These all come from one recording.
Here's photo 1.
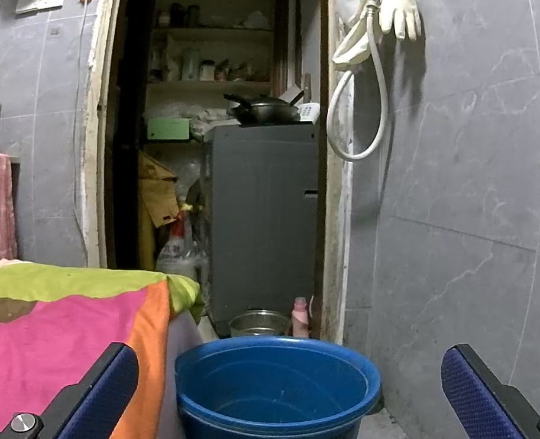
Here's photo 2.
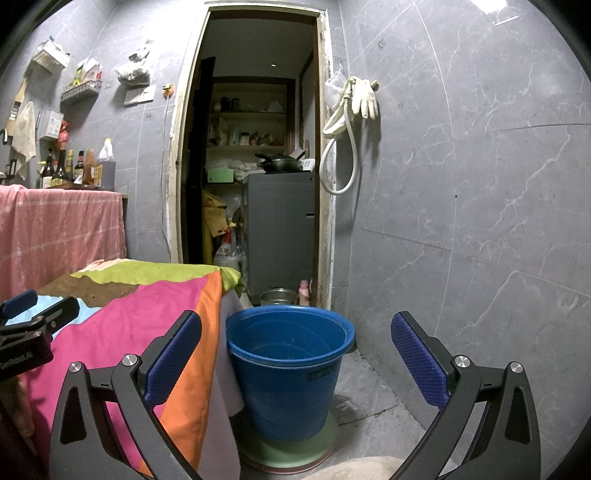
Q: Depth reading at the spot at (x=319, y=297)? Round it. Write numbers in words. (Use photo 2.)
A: one hundred fourteen centimetres
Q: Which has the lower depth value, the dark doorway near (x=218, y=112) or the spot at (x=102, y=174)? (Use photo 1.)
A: the spot at (x=102, y=174)
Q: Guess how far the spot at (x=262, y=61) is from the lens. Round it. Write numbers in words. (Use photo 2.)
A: one hundred sixty-two centimetres
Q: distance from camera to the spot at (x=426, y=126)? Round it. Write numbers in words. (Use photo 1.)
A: seventy-nine centimetres
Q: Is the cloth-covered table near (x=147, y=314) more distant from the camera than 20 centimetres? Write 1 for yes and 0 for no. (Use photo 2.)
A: 1
